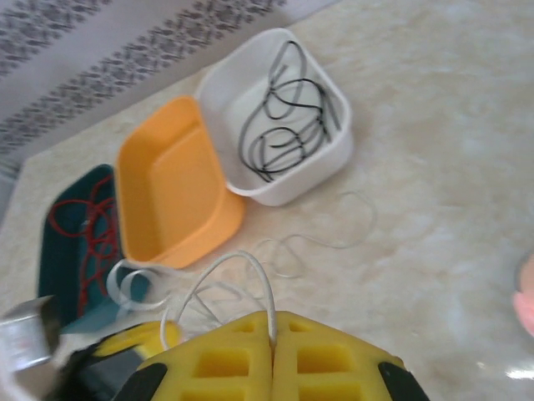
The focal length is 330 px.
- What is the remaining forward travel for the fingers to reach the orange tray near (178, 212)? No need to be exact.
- 36 centimeters
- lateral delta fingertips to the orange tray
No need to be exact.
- left by 13 centimeters
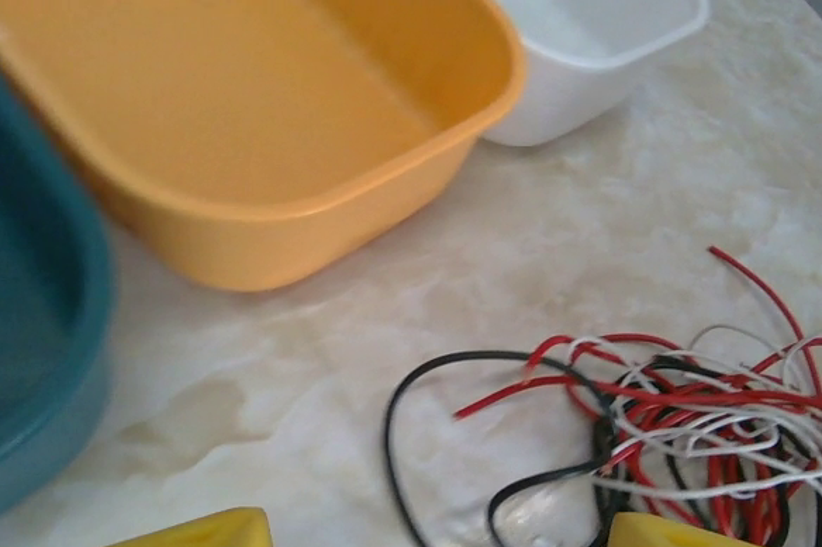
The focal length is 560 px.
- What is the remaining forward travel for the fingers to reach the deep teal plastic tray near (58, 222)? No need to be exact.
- 7 centimeters
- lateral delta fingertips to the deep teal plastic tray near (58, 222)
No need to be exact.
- left by 10 centimeters
